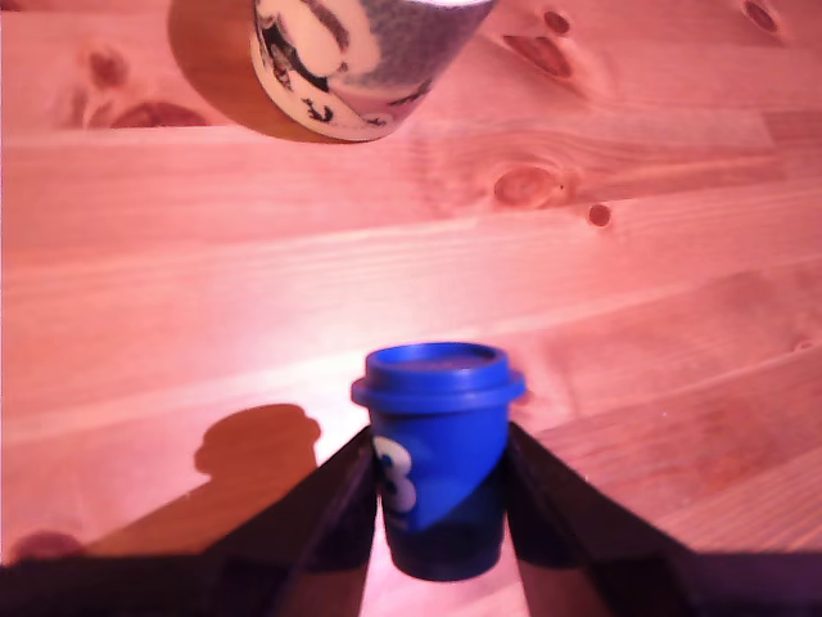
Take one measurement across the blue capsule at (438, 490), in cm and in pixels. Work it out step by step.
Real size ≈ 4.9 cm
Edges: (438, 342), (438, 580)
Apparent size = 580 − 342 = 238 px
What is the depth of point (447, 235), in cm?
24.0
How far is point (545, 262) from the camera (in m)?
0.255
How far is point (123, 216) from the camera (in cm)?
19.4
